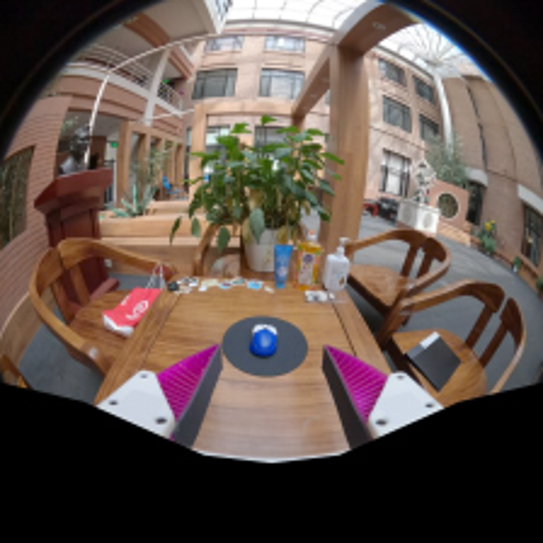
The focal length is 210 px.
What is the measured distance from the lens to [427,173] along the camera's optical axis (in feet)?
13.846

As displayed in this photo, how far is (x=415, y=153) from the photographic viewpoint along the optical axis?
5.817 m

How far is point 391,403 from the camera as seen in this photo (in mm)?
71

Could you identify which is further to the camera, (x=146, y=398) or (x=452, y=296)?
(x=452, y=296)

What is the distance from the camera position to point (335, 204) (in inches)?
66.14

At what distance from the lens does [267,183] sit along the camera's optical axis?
3.746 feet

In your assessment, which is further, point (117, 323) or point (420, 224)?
point (420, 224)

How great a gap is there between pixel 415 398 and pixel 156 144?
7899 mm

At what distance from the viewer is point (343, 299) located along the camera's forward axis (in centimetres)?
71.5

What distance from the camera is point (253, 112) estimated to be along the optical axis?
373.9 centimetres

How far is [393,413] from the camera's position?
0.208ft

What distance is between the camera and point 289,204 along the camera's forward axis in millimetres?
1110

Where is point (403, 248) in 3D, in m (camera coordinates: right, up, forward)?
(2.555, 0.434, 3.530)

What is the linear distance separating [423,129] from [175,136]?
9699mm

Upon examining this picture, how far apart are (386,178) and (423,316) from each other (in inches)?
266.00

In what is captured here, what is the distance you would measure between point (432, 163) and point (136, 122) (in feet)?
33.563

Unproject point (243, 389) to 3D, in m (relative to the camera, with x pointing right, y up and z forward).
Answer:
(-0.057, -0.241, 0.382)

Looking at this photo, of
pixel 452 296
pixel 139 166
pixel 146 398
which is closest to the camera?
pixel 146 398

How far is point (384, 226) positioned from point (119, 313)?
224.40 inches

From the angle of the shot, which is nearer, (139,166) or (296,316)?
(296,316)

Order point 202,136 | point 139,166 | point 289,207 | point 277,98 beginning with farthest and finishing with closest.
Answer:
1. point 277,98
2. point 139,166
3. point 202,136
4. point 289,207

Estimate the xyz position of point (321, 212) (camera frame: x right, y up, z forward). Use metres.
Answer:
(0.223, 0.265, 0.916)

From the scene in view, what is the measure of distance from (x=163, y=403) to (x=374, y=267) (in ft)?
5.264
